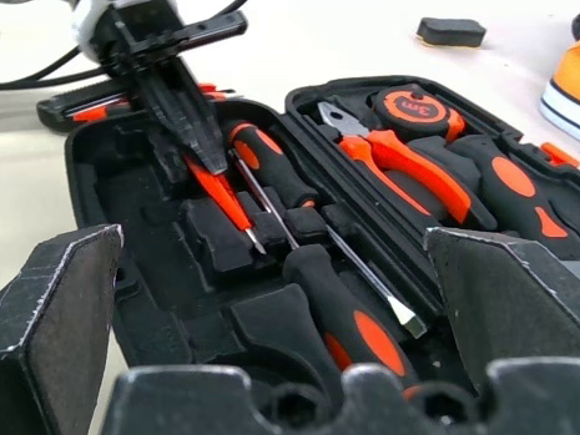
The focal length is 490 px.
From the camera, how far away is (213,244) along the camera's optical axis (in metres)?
0.234

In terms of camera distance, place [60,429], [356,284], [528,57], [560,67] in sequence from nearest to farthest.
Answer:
[60,429], [356,284], [560,67], [528,57]

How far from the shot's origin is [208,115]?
0.948ft

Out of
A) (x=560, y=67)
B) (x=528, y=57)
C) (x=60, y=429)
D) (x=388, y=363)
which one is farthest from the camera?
(x=528, y=57)

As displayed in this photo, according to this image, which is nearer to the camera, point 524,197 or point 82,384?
point 82,384

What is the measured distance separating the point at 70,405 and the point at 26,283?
0.018 metres

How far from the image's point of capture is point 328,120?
34.1 centimetres

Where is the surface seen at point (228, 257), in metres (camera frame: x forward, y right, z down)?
(0.232, -0.029, 0.019)

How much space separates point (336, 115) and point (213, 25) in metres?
0.112

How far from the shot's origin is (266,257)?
24.0cm

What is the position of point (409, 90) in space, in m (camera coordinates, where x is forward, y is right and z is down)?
(0.388, 0.091, -0.098)

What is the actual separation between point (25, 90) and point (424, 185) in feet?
0.993

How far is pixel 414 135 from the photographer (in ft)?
1.133

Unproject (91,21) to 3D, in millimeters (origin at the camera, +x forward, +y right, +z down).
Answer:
(269, -112, -111)

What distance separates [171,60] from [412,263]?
0.582 ft

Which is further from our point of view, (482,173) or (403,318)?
(482,173)

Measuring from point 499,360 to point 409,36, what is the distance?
55.5cm

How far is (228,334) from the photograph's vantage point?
0.203 meters

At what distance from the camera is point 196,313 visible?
0.705 ft

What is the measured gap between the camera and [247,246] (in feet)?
0.781

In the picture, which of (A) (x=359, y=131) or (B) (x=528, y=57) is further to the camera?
(B) (x=528, y=57)

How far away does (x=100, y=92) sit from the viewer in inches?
13.26

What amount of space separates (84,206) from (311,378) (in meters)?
0.138
